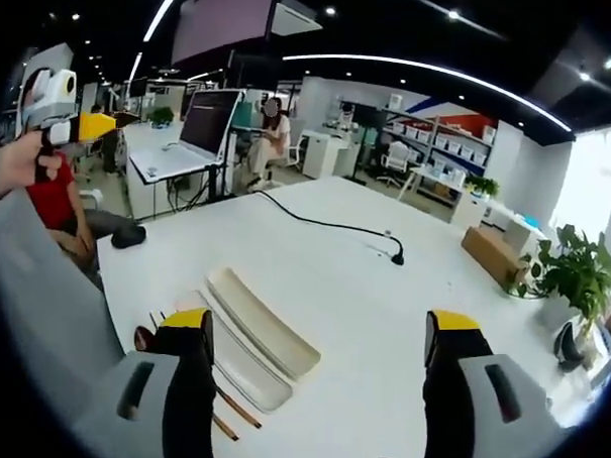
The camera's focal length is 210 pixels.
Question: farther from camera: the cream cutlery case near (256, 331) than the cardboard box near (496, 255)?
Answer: no

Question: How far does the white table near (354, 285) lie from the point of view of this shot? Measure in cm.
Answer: roughly 43.7 centimetres

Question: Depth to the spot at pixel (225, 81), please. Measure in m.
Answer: roughly 0.625 metres

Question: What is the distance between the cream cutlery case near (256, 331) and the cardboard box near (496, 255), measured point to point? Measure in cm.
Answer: roughly 79.0 centimetres

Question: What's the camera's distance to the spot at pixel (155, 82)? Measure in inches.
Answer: roughly 131.2 inches

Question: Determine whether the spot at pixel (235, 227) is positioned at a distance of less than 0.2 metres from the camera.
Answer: no

